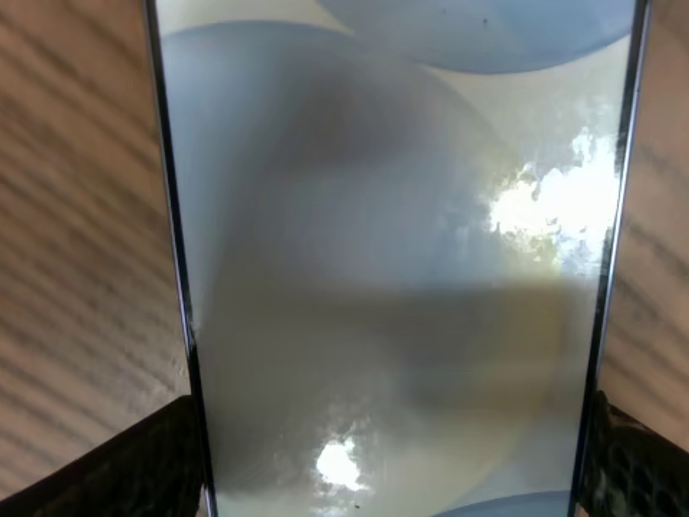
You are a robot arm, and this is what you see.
Relative to the gripper's fingertips, the phone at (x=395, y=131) is positioned 0.000 m left, 0.058 m up and 0.005 m forward.
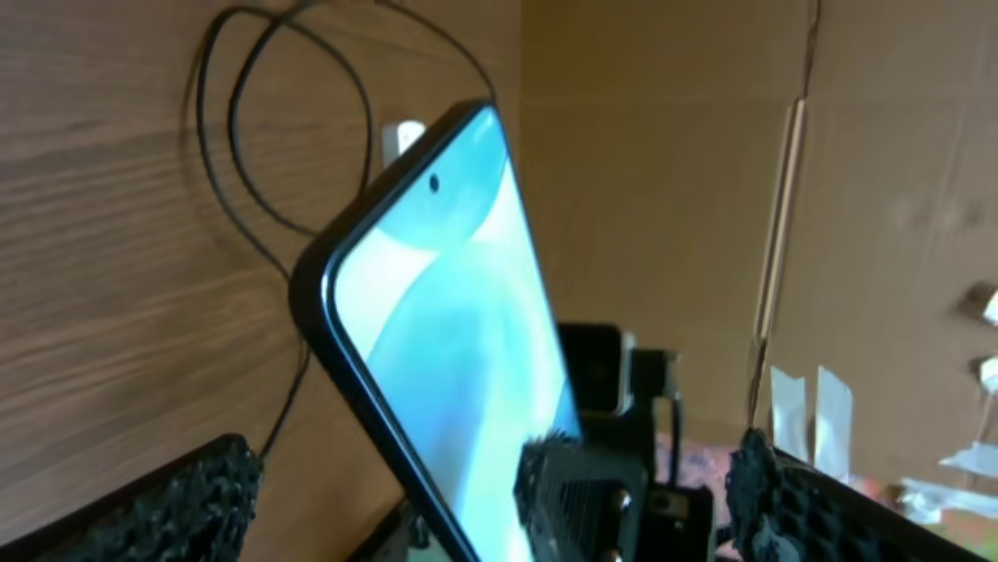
Relative to the gripper's fingertips, the phone at (x=421, y=309) is positioned 0.014 m left, 0.025 m up and 0.014 m forward.
